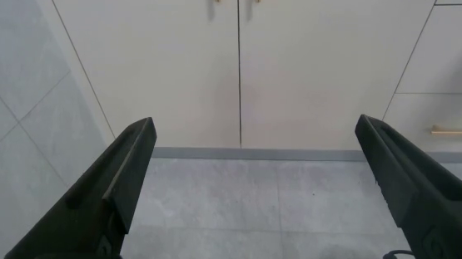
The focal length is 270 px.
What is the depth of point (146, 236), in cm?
83.3
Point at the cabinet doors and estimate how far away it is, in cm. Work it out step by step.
Location: (180, 59)
Endpoints: (84, 65), (238, 65)
Size in the image = 238 − 84 = 154 px
Actual size ≈ 40.4 cm
Distance = focal length × actual size ÷ size in the image = 270 × 40.4 ÷ 154 = 70.8 cm
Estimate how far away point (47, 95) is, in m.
0.629
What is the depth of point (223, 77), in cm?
72.5
